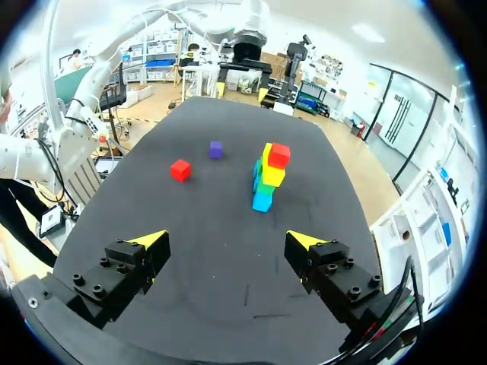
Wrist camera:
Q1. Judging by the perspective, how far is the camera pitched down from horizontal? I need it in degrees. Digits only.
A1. 45

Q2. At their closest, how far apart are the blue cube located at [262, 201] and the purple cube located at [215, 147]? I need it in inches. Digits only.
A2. 5.6

